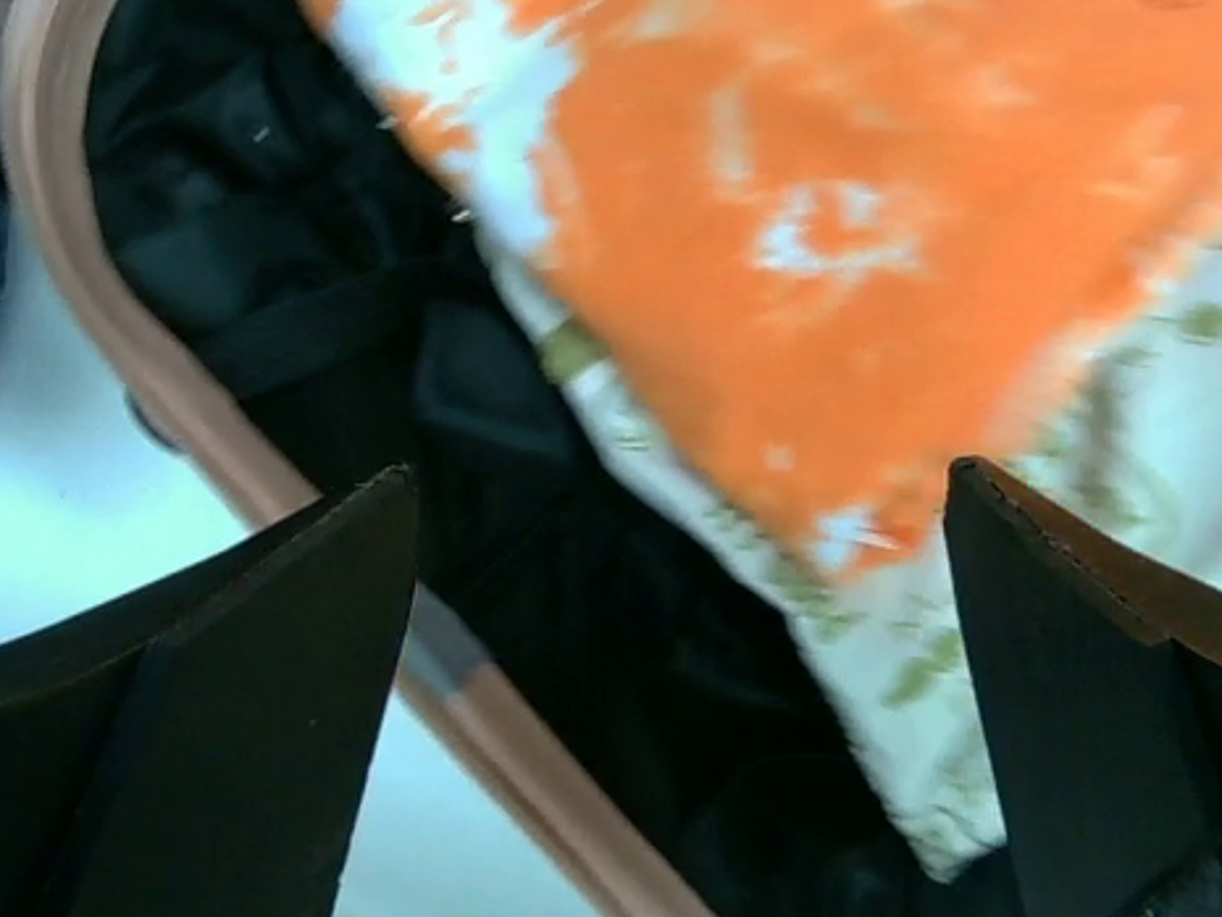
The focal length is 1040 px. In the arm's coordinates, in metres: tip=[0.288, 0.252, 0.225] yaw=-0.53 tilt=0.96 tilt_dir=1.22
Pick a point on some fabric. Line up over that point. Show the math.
Fabric: pixel (802, 32)
Spot straight below the gripper: (792, 457)
Gap right in the picture ~ 0.006 m
Gap up in the picture ~ 0.095 m
Picture right, in the arm's axes = (cos(yaw), sin(yaw)) = (cos(-0.53), sin(-0.53)) = (0.863, -0.506)
Picture up, in the arm's axes = (-sin(yaw), cos(yaw)) = (0.506, 0.863)
Move = gap right * picture right + gap up * picture up = 0.006 * (0.863, -0.506) + 0.095 * (0.506, 0.863) = (0.053, 0.079) m
Goal = tip + move = (0.288, 0.252) + (0.053, 0.079) = (0.341, 0.331) m
Distance to move = sqrt(0.053**2 + 0.079**2) = 0.095 m
Lined up to begin with (within 0.02 m)? 0.095 >= 0.02, so no
